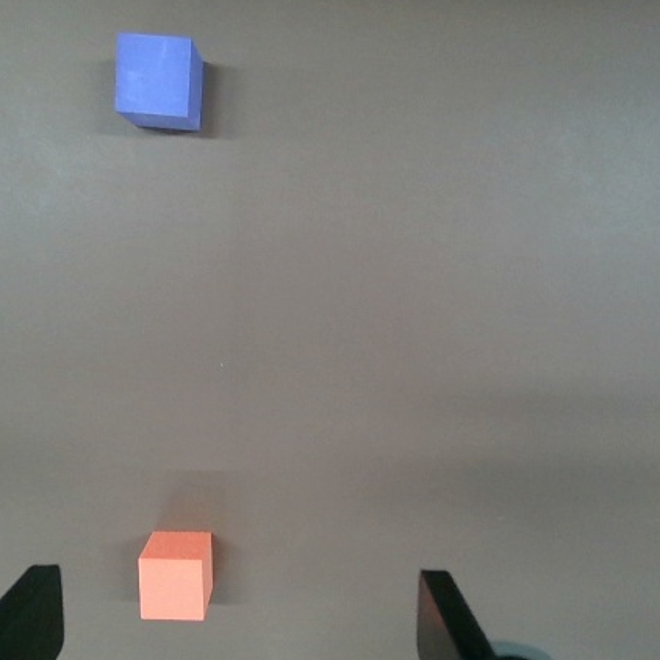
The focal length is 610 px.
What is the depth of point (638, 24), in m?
0.524
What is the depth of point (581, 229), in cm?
55.6
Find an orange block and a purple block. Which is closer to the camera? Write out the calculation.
Orange block: pixel (175, 577), depth ≈ 56.6 cm
Purple block: pixel (155, 80), depth ≈ 48.0 cm
Compare the depths: 48.0 < 56.6
Answer: purple block
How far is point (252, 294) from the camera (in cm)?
57.2
